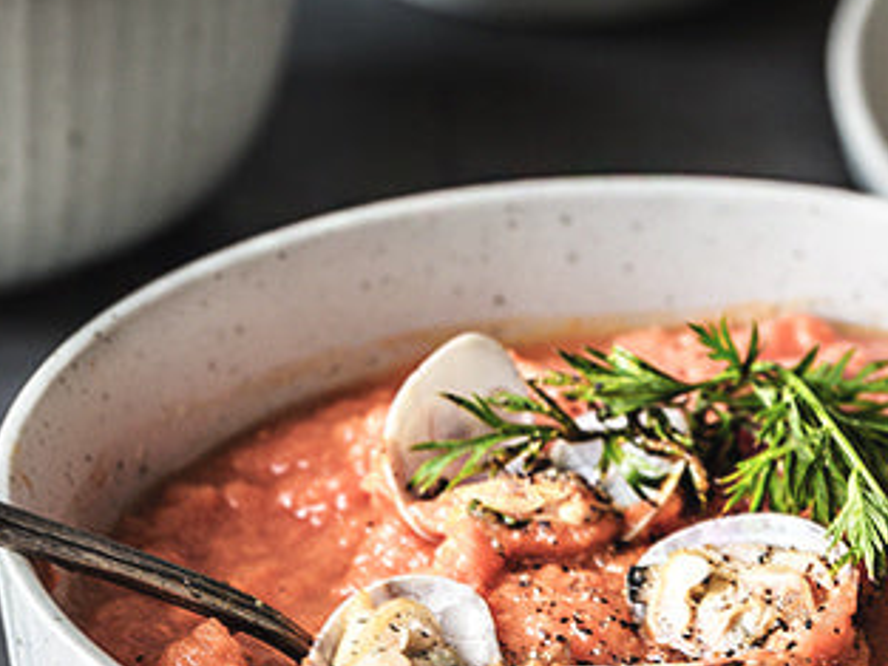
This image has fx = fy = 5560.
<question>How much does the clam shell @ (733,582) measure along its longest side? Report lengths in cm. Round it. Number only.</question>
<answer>3</answer>
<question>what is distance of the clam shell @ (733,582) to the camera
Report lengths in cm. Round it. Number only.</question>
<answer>68</answer>
